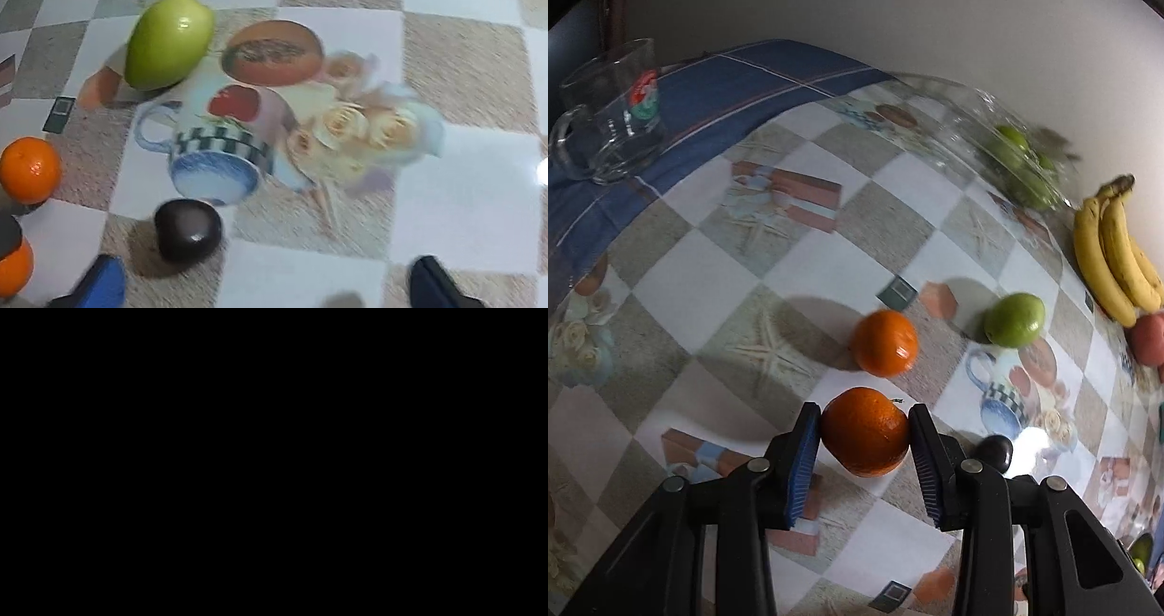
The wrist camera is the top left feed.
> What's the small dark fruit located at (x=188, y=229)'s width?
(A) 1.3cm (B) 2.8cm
(B)
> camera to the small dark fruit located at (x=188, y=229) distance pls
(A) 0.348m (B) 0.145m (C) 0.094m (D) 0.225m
(B)
